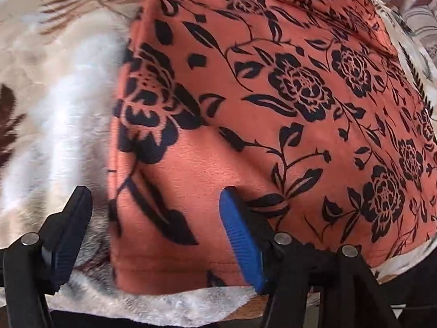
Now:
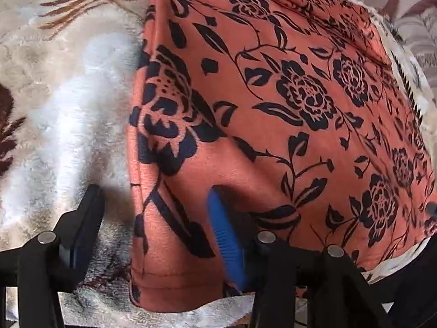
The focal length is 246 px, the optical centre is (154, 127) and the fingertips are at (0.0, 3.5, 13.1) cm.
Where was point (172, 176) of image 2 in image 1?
[153, 164]
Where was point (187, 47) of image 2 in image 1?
[173, 43]
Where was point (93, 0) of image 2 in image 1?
[88, 6]
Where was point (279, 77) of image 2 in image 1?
[271, 69]
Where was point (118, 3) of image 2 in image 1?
[109, 6]
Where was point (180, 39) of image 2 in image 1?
[166, 37]
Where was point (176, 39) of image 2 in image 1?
[161, 37]
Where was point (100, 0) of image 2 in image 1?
[94, 5]
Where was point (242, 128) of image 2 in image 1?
[230, 119]
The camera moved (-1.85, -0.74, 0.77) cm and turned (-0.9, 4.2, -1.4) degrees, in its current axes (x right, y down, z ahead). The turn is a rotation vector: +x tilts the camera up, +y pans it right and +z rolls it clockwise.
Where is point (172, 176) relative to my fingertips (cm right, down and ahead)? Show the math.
Same point in image 1: (153, 164)
Lens distortion: small
Corrected for the turn = (153, 164) rotated by (0.9, -4.2, 1.4) degrees = (134, 160)
Disparity in x = 134 - 172 = -38 px
Pixels from centre = 134 - 154 = -20 px
Depth = (focal length * move right - pixels from centre * move ahead) / disparity = (246 * (-1.85) - (-20) * 0.77) / (-38) = (-455.1 - (-15.4)) / (-38) = -439.7 / (-38) = 11.6 cm
Right of the camera = (x - centre x) * depth / focal length = (172 - 154) * 11.6 / 246 = 0.8 cm
Down from the camera = (y - centre y) * depth / focal length = (176 - 127) * 11.6 / 246 = 2.3 cm
Offset = (right, down, depth) - fingertips = (0.8, 2.3, 11.6) - (0.0, 3.5, 13.1) = (0.8, -1.2, -1.5) cm
Between the fingers? maybe
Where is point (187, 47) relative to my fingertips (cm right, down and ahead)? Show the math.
Same point in image 1: (173, 43)
Lens distortion: small
Corrected for the turn = (173, 43) rotated by (0.9, -4.2, 1.4) degrees = (157, 39)
Disparity in x = 157 - 187 = -30 px
Pixels from centre = 157 - 154 = 3 px
Depth = (focal length * move right - pixels from centre * move ahead) / disparity = (246 * (-1.85) - 3 * 0.77) / (-30) = (-455.1 - 2.31) / (-30) = -457.41 / (-30) = 15.2 cm
Right of the camera ~ 2.1 cm
Down from the camera ~ -5.2 cm
Offset = (right, down, depth) - fingertips = (2.1, -5.2, 15.2) - (0.0, 3.5, 13.1) = (2.1, -8.7, 2.1) cm
Between the fingers? no
